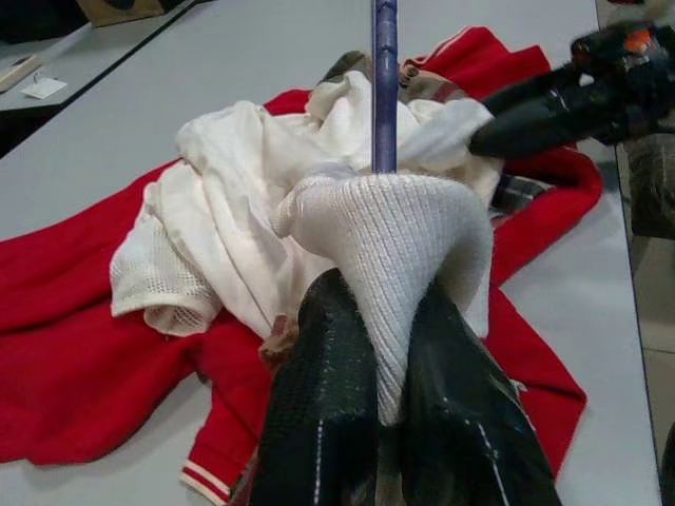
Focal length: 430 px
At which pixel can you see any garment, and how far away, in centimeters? column 390, row 232, 6.4 cm
